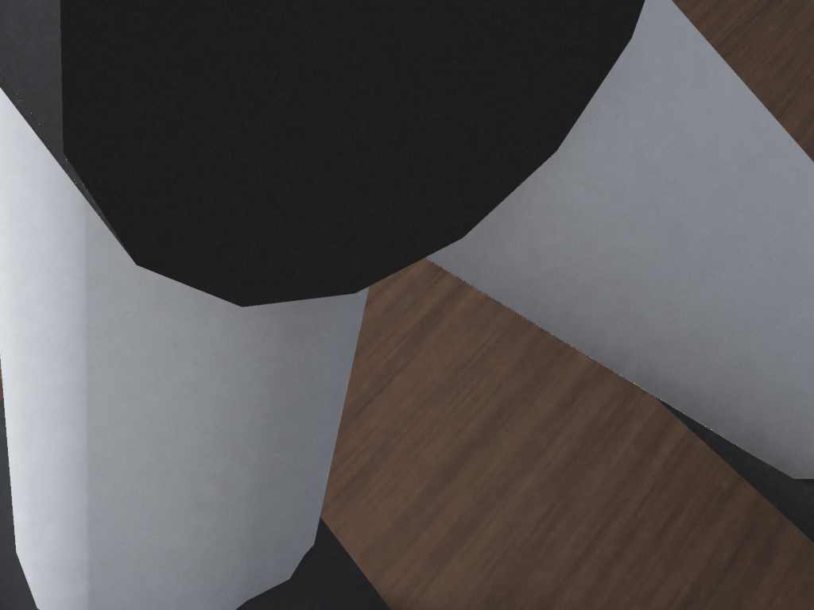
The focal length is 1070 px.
### How much more remote from the camera is the surface at [9, 589] than the surface at [370, 244]?
(1) 170 mm
(2) 104 mm
2

### Now find how far the surface at [4, 556] is from the surface at [370, 244].
(1) 165 mm
(2) 232 mm
1

### Of the surface at [339, 246] and the surface at [240, 567], which sits deeper in the scene?
(1) the surface at [240, 567]
(2) the surface at [339, 246]
1

### Order the surface at [4, 556] and the surface at [169, 403] by distance to the camera: which is closest?
(1) the surface at [4, 556]
(2) the surface at [169, 403]
2

### If I drew a straight line from the surface at [240, 567] to the surface at [9, 589], how long would it be?
(1) 150 mm
(2) 73 mm
2

